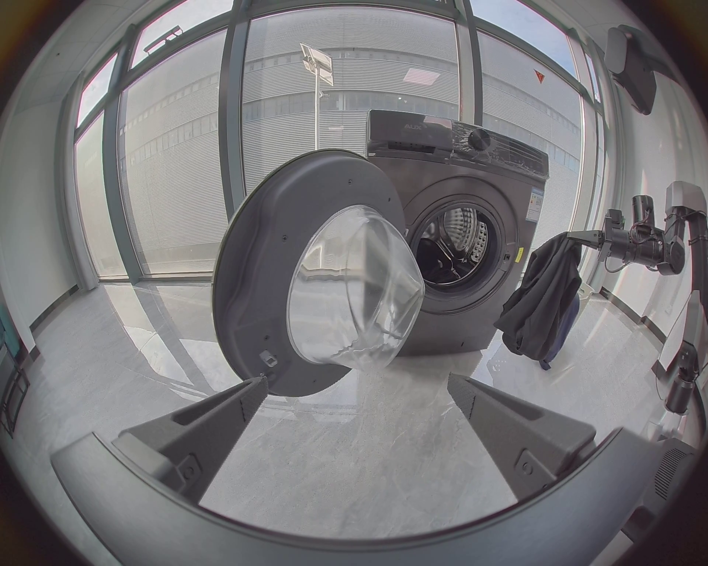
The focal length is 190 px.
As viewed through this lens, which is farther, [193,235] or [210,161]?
[193,235]

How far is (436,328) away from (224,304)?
26.99 inches

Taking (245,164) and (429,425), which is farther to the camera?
(245,164)

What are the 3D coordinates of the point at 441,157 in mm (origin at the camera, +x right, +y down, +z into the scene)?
(223, -317, 406)

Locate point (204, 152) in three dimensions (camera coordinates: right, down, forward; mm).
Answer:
(-940, -827, 870)

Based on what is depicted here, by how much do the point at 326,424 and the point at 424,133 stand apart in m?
0.869

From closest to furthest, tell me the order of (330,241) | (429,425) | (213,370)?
(330,241) → (429,425) → (213,370)

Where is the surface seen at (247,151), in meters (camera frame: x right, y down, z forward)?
(-0.693, -0.865, 1.009)

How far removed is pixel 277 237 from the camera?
7.55 inches

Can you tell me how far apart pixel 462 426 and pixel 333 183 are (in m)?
0.762

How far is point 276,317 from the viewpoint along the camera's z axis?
22.3 cm

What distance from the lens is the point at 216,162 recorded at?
911 millimetres

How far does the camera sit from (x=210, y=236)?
1.172 m

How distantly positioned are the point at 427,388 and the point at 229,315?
70.8 centimetres

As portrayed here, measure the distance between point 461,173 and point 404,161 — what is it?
0.161m

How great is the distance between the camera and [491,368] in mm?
676

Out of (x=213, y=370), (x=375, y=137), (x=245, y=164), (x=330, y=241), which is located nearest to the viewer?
(x=330, y=241)

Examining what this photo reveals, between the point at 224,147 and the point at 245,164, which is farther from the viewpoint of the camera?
the point at 245,164

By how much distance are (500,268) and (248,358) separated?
0.740 m

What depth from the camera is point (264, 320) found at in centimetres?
21.0

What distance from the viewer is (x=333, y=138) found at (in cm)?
102.0

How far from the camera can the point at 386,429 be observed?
0.504 m

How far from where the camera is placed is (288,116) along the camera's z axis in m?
0.930
